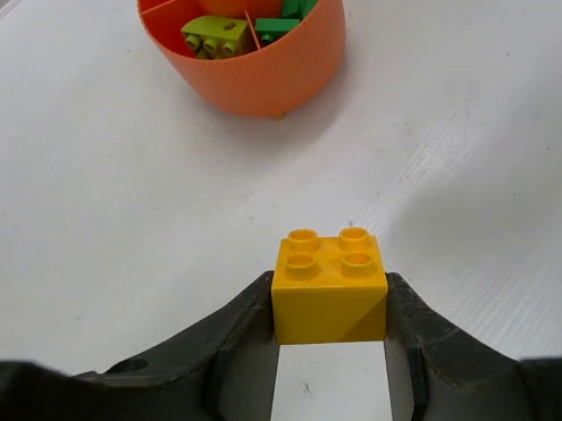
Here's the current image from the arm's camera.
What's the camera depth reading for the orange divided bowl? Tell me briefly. Depth: 313 mm.
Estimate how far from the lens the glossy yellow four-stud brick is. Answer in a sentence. It's roughly 122 mm from the lens.
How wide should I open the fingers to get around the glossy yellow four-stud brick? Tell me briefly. Somewhere near 32 mm.
